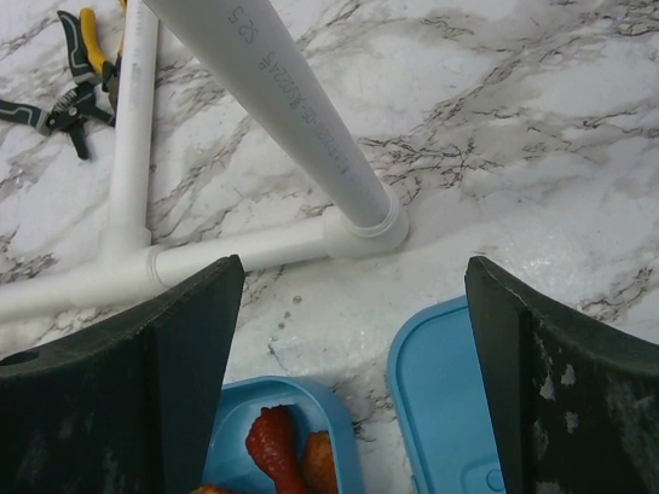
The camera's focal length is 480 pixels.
Prompt: teleop check: sideways distance from claw to the blue tray at (434, 378)? No need to be exact. Tell me briefly.
Response: Close to 42 mm right.

Prompt: In this image, how far are the gripper's fingertips from the slanting white pipe at (126, 234)? No need to be exact. Tell me briefly.
Response: approx 238 mm

Prompt: Depth of the blue tray at (434, 378) from the viewer? No need to be exact. Tell me briefly.
Response: Estimated at 265 mm.

